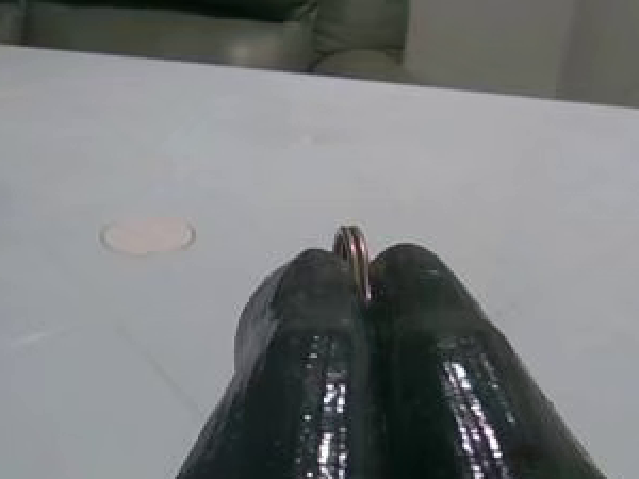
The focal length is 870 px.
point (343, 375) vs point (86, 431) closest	Point (343, 375)
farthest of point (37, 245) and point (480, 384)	Point (37, 245)
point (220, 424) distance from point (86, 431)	244 mm
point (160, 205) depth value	479 mm
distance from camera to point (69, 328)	352 mm
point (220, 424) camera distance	69 mm
